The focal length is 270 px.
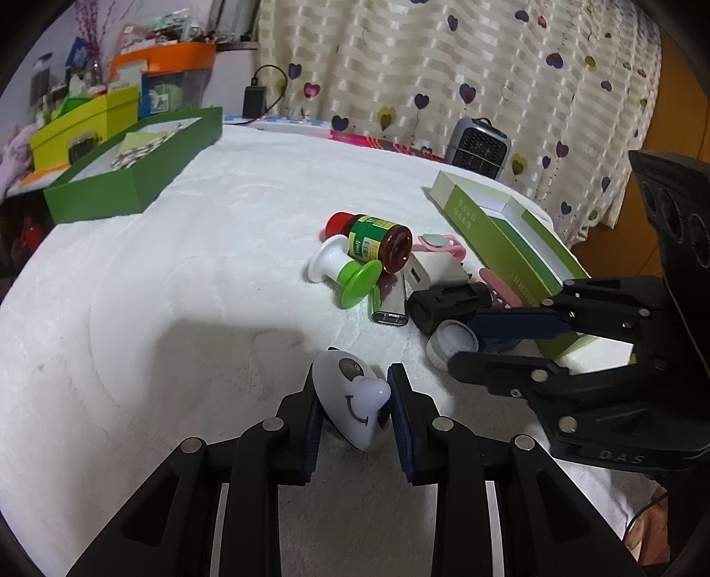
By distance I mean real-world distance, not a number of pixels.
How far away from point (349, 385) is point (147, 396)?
0.094 meters

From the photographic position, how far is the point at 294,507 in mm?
83

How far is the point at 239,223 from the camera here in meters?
0.190

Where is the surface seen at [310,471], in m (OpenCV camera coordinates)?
(-0.013, 0.050, 0.068)

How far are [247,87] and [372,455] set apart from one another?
21.64 inches

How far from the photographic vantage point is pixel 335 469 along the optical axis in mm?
98

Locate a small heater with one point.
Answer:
[479, 147]

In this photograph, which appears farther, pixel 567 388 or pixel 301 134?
pixel 301 134

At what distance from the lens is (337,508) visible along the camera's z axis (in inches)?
3.40

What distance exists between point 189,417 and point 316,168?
0.285 meters

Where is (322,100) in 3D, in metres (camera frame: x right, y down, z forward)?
(-0.082, -0.518, 0.566)

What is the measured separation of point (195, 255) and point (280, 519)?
158mm

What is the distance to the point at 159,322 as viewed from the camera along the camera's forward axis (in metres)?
0.120

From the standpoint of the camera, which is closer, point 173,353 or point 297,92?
point 173,353

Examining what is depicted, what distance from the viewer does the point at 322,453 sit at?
102 mm

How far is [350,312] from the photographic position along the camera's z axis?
160 mm

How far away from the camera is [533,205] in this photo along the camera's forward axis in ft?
1.474

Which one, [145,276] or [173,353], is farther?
[145,276]
